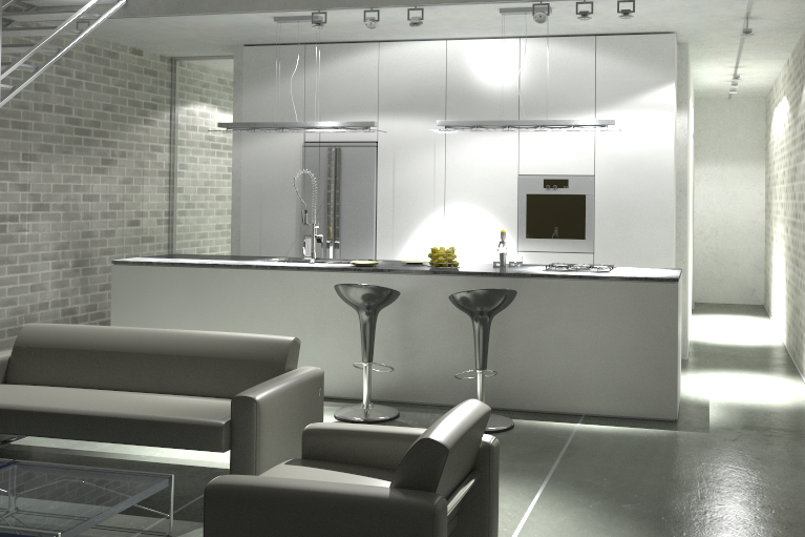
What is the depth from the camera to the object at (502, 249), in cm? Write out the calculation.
Edges: (501, 229), (502, 270)
Real size across the view ≈ 31.8 cm
Size in pixels = √((502 - 501)² + (270 - 229)²) = 41 px
Focal length ≈ 930 px
Depth = focal length · real size / size in pixels = 930 · 31.8 / 41 = 721.3 cm
